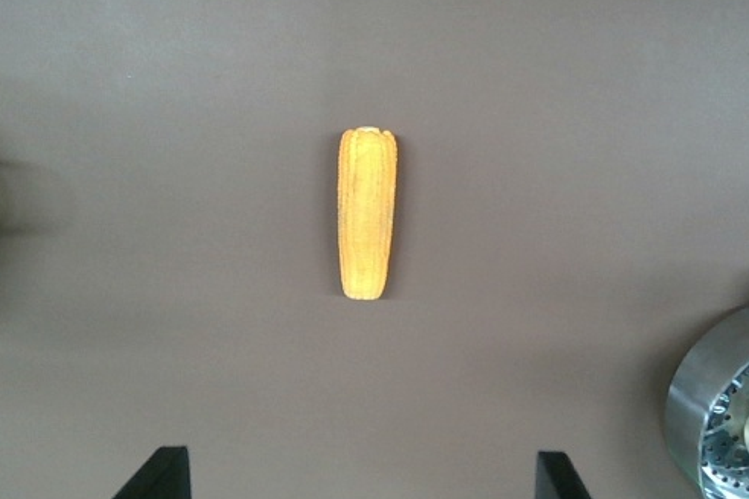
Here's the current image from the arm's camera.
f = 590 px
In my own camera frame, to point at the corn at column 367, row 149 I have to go up.
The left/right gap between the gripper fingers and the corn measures 0.02 metres left.
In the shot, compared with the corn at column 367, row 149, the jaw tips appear lower.
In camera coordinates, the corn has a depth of 0.50 metres.
